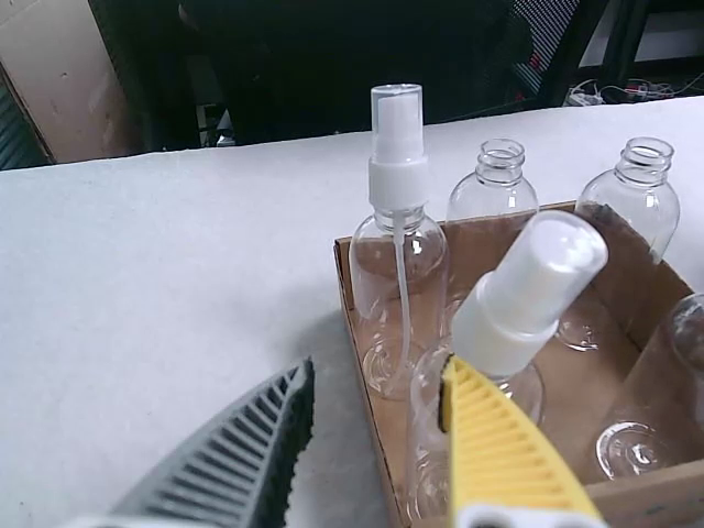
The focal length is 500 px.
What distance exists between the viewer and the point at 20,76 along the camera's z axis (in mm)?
963

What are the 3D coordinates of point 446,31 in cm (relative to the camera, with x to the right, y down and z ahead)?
(10.4, -26.4, 56.2)

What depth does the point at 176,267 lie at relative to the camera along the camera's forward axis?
354 millimetres

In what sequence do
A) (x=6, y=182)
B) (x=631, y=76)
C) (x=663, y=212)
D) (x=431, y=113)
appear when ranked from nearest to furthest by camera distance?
1. (x=663, y=212)
2. (x=6, y=182)
3. (x=431, y=113)
4. (x=631, y=76)

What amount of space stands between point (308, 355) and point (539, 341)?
0.583ft

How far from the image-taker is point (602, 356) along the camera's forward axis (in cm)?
27.2

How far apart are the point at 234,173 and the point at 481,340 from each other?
359 mm

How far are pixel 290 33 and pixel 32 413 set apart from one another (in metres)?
0.460

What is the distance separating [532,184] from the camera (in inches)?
16.05

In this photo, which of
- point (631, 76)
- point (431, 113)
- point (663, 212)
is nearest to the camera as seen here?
point (663, 212)

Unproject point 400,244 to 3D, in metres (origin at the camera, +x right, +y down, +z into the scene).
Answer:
(0.019, -0.008, 0.204)

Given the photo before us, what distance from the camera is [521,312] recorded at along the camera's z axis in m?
0.124

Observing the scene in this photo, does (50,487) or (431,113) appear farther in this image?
(431,113)

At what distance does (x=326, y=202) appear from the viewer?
0.404 meters

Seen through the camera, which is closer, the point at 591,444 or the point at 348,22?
the point at 591,444

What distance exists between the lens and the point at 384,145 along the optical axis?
7.19 inches

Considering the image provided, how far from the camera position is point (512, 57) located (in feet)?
2.048

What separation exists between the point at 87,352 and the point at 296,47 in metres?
0.419

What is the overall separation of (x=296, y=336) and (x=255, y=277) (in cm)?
6.3

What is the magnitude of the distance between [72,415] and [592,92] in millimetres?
2530

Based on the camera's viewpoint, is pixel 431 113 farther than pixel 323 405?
Yes

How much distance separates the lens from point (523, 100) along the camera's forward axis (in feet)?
2.218

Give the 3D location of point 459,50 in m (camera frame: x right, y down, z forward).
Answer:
(0.124, -0.252, 0.584)
